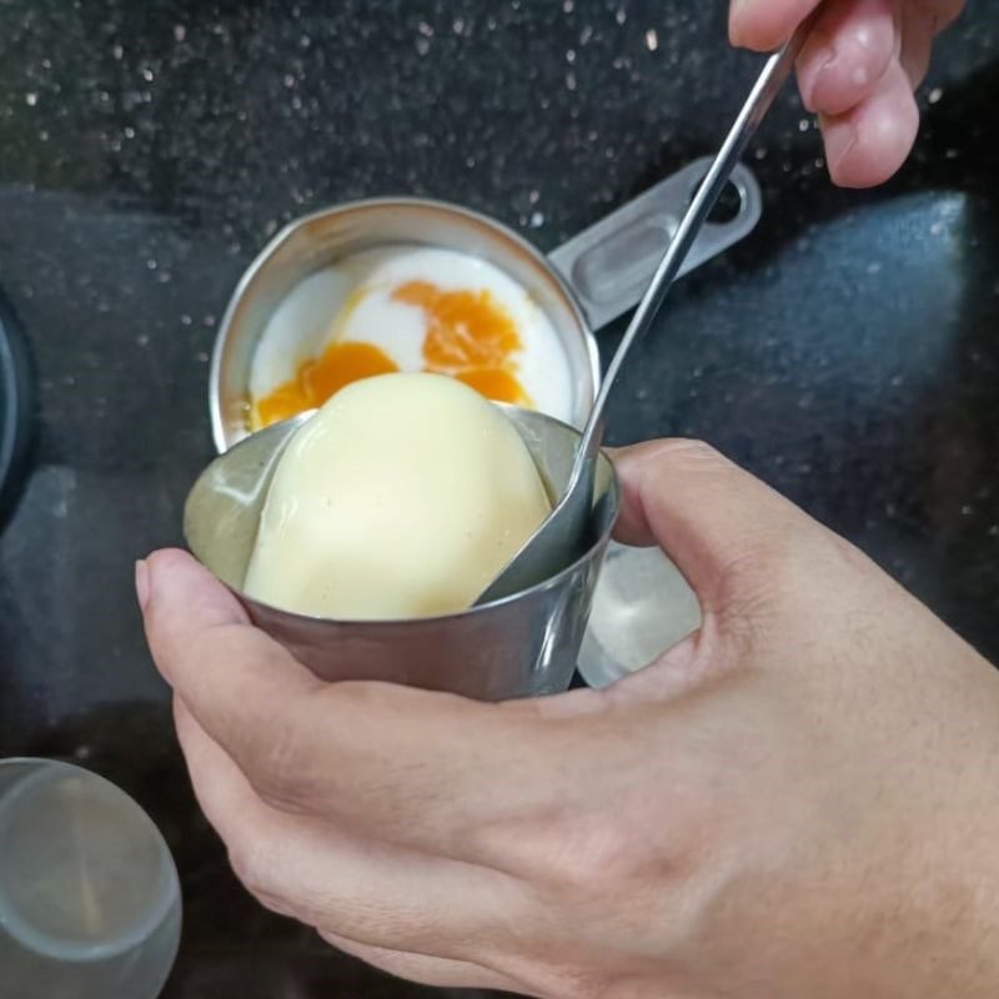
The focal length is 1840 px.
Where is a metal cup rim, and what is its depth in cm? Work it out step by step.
Position in the image: (466, 613)
Edge pixels: (234, 595), (612, 531)
Span in the image = √((612 - 234)² + (595 - 531)²) = 383 px
Actual span ≈ 5.8 cm
Distance from the camera = focal length · actual span / span in the image = 1840 · 5.8 / 383 = 27.9 cm
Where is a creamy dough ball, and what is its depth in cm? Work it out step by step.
Position in the image: (396, 502)
Edge pixels: (244, 587), (521, 440)
Span in the image = √((521 - 244)² + (587 - 440)²) = 314 px
Actual span ≈ 5.5 cm
Distance from the camera = focal length · actual span / span in the image = 1840 · 5.5 / 314 = 32.2 cm
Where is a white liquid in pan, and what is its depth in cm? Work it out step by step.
Position in the image: (405, 322)
Edge pixels: (275, 310), (557, 335)
Span in the image = √((557 - 275)² + (335 - 310)²) = 283 px
Actual span ≈ 6.9 cm
Distance from the camera = focal length · actual span / span in the image = 1840 · 6.9 / 283 = 44.9 cm
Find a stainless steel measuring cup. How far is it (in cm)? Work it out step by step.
Position in the image: (550, 282)
Edge pixels: (224, 316), (756, 222)
Span in the image = √((756 - 224)² + (316 - 222)²) = 540 px
Actual span ≈ 13.0 cm
Distance from the camera = focal length · actual span / span in the image = 1840 · 13.0 / 540 = 44.3 cm
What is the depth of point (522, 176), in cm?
46.7
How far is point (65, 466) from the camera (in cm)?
45.1
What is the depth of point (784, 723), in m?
0.276
